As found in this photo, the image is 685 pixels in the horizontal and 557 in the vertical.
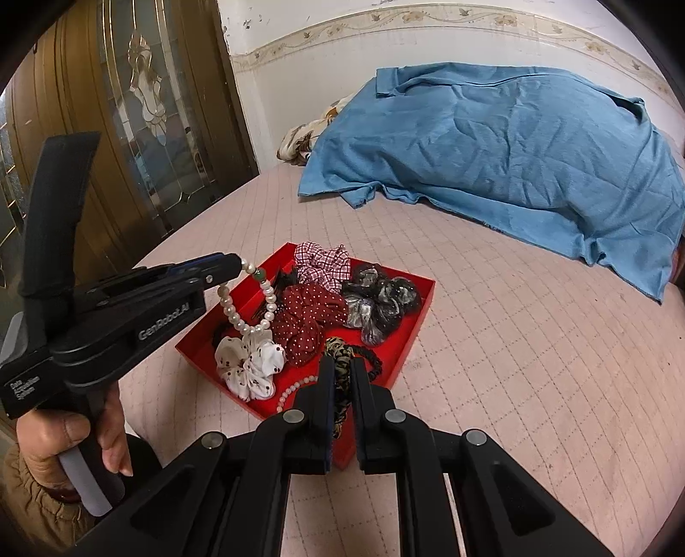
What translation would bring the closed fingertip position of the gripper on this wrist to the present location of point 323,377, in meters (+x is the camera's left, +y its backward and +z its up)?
(0.007, 0.027, 0.004)

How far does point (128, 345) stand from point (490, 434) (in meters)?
0.282

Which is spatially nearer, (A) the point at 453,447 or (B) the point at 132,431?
(A) the point at 453,447

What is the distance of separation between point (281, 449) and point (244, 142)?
1.308m

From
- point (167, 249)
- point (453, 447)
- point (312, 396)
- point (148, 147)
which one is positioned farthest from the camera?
point (148, 147)

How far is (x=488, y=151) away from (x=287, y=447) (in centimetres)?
56.1

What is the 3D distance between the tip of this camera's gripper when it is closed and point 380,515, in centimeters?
15.3

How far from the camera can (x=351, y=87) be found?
0.739 metres

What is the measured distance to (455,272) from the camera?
363 mm

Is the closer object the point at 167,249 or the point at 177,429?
the point at 177,429

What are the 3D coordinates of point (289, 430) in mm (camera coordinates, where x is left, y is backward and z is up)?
(15, -70, -40)

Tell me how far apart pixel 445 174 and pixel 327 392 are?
1.746ft

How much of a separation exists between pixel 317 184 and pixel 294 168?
23.2cm

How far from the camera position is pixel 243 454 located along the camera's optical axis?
0.211ft

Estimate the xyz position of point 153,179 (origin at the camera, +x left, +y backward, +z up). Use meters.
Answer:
(0.722, -0.769, 0.459)

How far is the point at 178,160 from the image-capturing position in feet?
2.708

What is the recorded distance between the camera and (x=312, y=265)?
1.197 feet

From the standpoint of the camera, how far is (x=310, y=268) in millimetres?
349

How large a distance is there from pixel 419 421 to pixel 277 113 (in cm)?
130.0

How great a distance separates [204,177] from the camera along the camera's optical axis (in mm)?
962

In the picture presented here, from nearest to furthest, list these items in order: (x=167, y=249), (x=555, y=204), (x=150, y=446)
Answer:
1. (x=150, y=446)
2. (x=555, y=204)
3. (x=167, y=249)

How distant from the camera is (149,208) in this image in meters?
0.799

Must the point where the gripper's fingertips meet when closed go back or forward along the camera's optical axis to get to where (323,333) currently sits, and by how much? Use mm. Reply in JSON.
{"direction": "forward", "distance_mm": 151}

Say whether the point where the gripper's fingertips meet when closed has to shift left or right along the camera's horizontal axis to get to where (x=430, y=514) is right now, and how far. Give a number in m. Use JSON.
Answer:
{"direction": "right", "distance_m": 0.019}

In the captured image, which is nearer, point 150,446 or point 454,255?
point 150,446

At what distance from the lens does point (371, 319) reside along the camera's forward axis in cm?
28.4

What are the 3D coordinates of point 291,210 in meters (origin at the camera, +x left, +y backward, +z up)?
(0.107, -0.576, 0.197)
